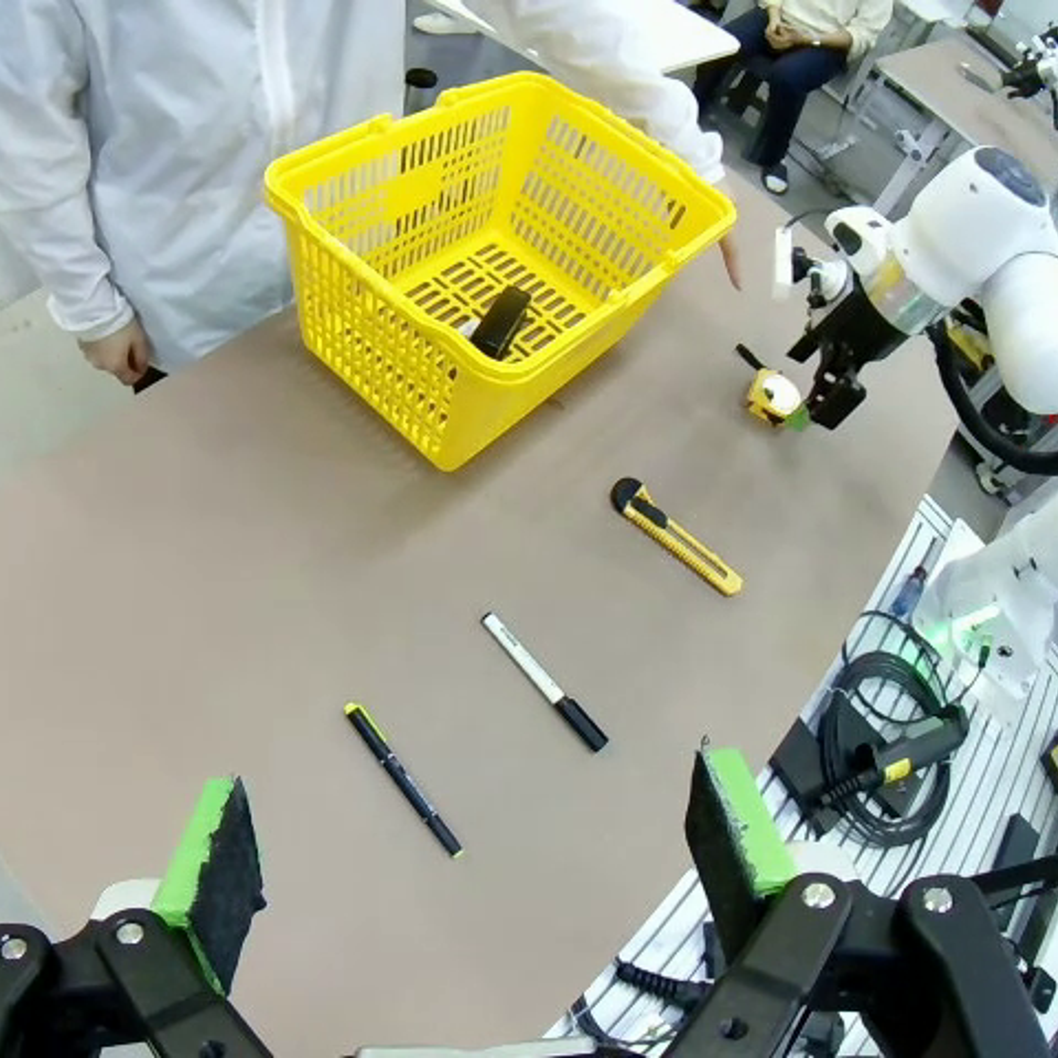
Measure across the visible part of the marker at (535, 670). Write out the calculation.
Physical size ~ 13.7 cm
Endpoints: (486, 613), (601, 746)
Apparent size = sqrt((601 - 486)**2 + (746 - 613)**2) = 176 px
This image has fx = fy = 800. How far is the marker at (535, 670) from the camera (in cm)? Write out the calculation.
Distance from the camera = focal length * physical size / apparent size = 800 * 13.7 / 176 = 62.3 cm
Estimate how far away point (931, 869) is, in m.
0.732
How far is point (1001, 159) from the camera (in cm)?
43.8
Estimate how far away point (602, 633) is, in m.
0.635
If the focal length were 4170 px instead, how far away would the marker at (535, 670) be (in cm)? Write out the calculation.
Distance from the camera = focal length * physical size / apparent size = 4170 * 13.7 / 176 = 324.6 cm
